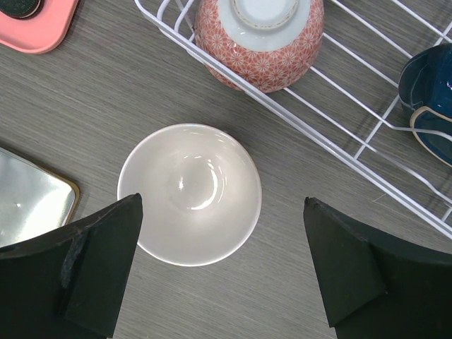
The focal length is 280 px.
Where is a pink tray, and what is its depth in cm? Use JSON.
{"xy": [35, 35], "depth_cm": 26.6}
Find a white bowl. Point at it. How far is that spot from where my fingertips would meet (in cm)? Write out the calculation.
Where the fingertips would meet: at (221, 202), depth ≈ 14.9 cm
White bowl: at (195, 176), depth ≈ 27.7 cm
Forward = object depth - fingertip depth = 27.7 - 14.9 = 12.8 cm
Right of the fingertips ≈ -2.9 cm
Down from the fingertips ≈ -1.0 cm
Total distance = sqrt(forward^2 + right^2 + down^2) = sqrt(12.8^2 + (-2.9)^2 + (-1.0)^2) = 13.2 cm
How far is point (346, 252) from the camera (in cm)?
9.7
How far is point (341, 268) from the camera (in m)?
0.101
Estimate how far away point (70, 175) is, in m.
0.283
